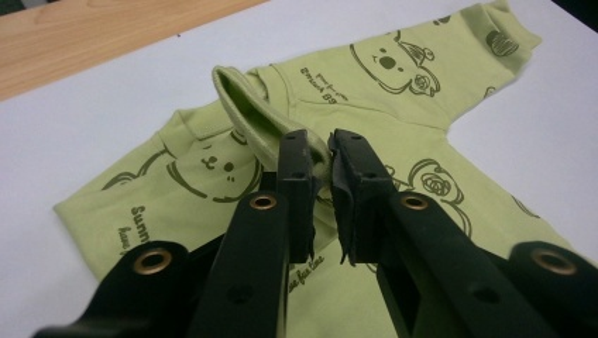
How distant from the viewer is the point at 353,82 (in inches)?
9.53

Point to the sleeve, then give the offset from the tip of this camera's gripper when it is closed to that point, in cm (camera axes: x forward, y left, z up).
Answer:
(257, 119), offset (3.8, 3.0, 2.6)

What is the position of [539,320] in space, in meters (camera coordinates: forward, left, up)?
(0.045, -0.036, -0.022)

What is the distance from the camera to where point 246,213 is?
0.244ft

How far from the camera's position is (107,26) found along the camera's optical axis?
0.830ft

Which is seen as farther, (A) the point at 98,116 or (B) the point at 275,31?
(B) the point at 275,31

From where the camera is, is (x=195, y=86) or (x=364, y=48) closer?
(x=195, y=86)

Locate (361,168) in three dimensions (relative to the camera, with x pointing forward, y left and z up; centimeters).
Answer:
(9.0, -1.8, 0.0)

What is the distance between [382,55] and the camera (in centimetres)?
26.2

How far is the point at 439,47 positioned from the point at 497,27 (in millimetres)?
58

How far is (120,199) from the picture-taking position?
0.552ft

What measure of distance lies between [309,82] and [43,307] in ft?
0.672

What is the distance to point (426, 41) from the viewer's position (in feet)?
0.925

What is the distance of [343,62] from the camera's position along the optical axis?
0.818 feet

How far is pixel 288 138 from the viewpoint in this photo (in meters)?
0.118

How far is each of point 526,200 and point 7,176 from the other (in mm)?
336

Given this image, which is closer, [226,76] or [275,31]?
[226,76]

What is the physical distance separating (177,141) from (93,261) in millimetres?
78
